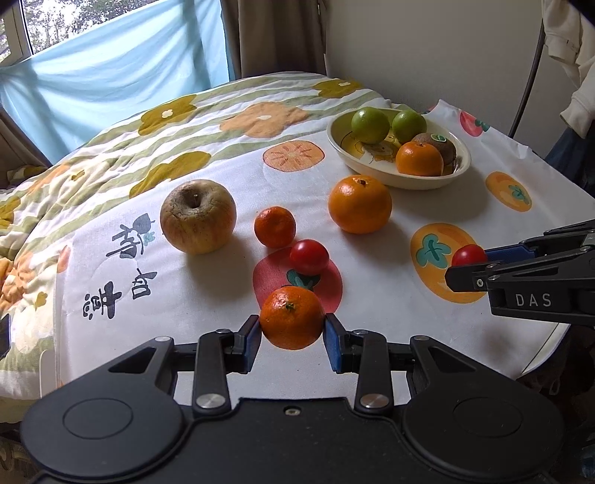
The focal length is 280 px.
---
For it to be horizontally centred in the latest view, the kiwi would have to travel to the left.
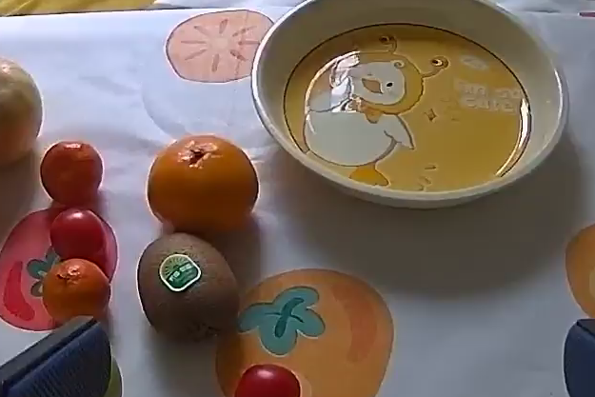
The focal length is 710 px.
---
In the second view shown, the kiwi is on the left.
